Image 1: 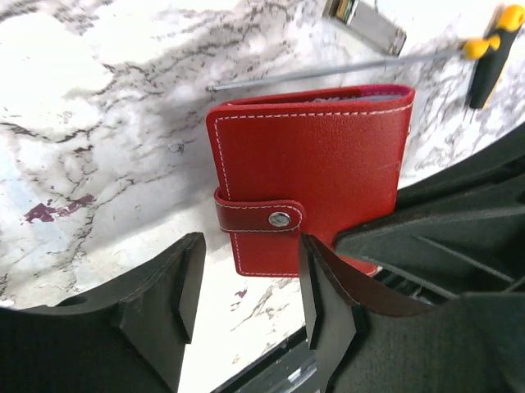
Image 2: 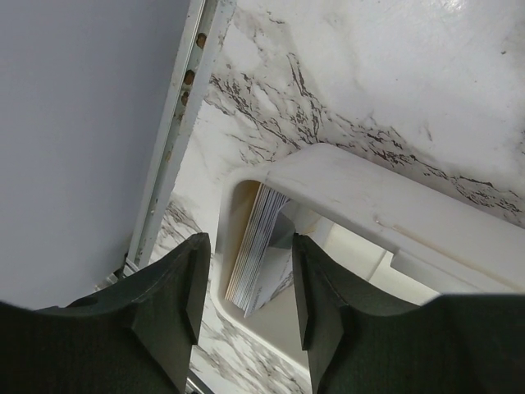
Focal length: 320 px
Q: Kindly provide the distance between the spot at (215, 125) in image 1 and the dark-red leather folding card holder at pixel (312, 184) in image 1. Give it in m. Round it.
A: 0.05 m.
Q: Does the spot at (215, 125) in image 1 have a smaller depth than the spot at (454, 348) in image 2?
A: No.
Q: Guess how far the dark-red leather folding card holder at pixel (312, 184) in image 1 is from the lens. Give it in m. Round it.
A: 0.14 m.
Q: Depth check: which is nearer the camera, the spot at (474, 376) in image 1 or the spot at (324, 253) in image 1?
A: The spot at (474, 376) in image 1.
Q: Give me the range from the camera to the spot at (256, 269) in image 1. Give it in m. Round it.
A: 0.18 m.
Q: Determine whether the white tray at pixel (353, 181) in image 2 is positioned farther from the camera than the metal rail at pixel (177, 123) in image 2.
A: No.
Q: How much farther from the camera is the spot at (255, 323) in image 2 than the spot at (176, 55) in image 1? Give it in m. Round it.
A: 0.04 m.
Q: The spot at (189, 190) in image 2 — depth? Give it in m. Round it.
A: 0.24 m.
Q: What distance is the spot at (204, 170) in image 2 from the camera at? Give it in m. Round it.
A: 0.22 m.
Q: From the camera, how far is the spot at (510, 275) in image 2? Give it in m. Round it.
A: 0.10 m.
